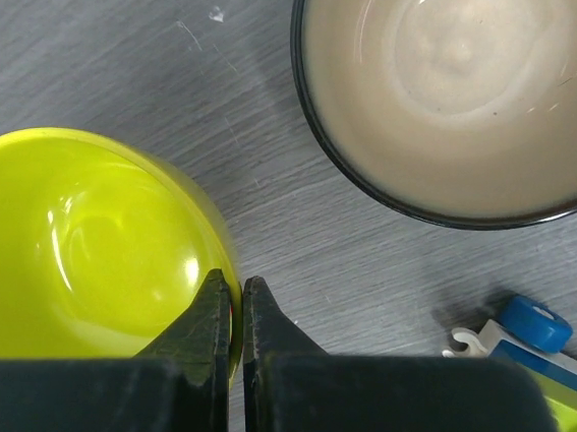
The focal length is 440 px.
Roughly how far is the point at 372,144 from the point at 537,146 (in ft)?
0.198

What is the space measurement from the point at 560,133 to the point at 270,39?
0.413 feet

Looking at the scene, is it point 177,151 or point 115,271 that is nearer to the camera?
point 115,271

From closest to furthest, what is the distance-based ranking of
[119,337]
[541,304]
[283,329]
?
[283,329]
[119,337]
[541,304]

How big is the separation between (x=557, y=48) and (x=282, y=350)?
169 millimetres

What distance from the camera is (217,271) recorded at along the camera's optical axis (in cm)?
14.0

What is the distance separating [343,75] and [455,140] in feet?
0.196

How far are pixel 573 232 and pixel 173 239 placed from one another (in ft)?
0.586

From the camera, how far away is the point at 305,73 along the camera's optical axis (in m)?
0.150

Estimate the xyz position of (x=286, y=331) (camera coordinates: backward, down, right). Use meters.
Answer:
(-0.093, 0.025, -0.001)

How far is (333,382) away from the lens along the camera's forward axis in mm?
33

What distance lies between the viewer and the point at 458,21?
7.40 inches

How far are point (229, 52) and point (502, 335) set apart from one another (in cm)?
18.2

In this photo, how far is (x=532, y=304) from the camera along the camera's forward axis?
0.211 metres

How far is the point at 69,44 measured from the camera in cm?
22.3

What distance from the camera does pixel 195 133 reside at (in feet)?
0.736

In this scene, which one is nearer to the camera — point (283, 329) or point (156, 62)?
point (283, 329)

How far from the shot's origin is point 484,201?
0.155 metres

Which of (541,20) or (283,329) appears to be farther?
(541,20)

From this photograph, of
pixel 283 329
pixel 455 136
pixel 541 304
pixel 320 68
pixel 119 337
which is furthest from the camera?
pixel 541 304

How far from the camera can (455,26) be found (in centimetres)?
18.9

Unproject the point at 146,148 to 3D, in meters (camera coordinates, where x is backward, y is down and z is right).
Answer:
(-0.230, -0.036, -0.076)

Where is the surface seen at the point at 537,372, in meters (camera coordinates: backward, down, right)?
(-0.177, 0.061, 0.097)
